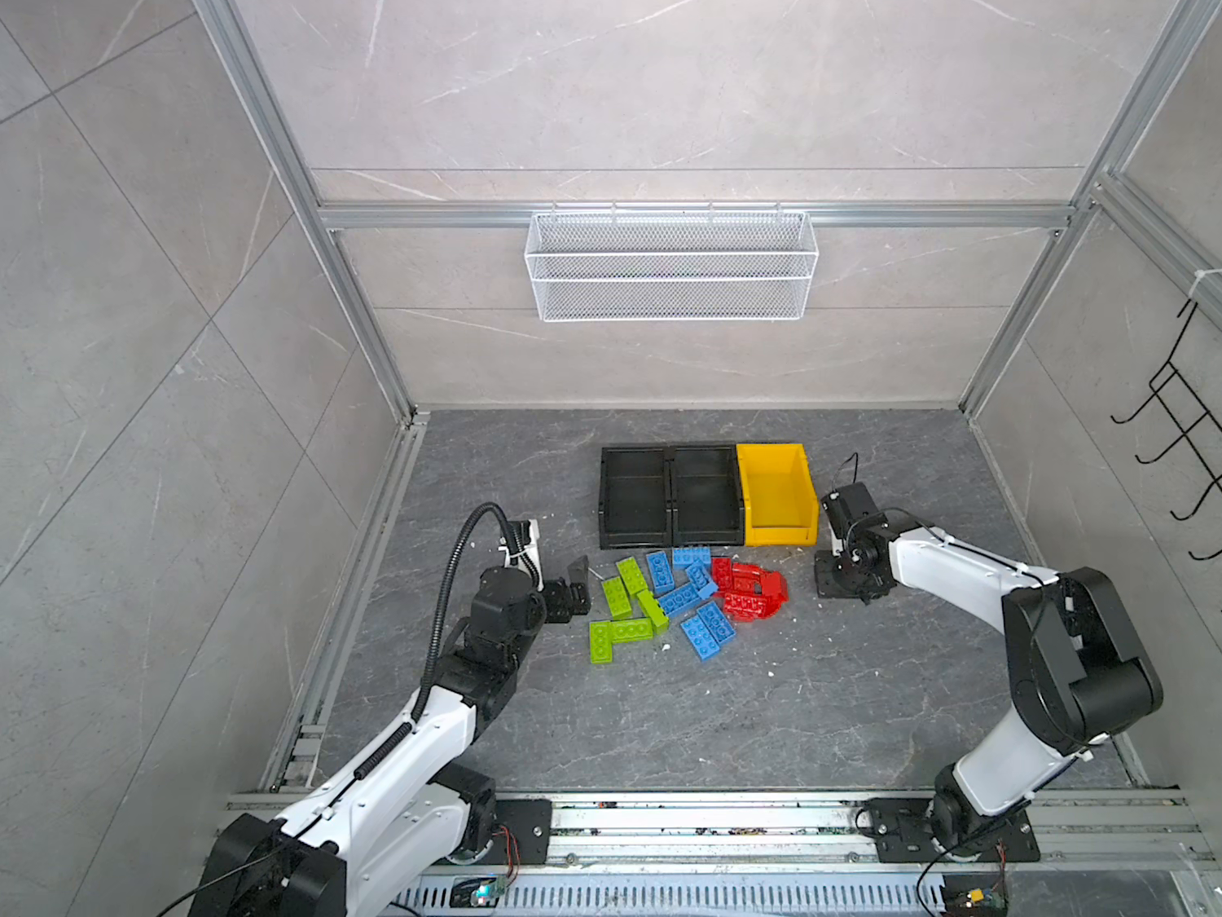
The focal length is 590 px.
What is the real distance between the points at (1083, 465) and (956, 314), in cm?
34.3
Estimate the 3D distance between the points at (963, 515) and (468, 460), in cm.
92.6
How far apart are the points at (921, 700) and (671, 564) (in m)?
0.42
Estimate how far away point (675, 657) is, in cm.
89.9
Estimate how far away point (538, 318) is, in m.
0.96
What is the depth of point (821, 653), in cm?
90.4
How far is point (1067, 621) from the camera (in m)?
0.52
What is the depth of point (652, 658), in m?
0.90
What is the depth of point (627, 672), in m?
0.88
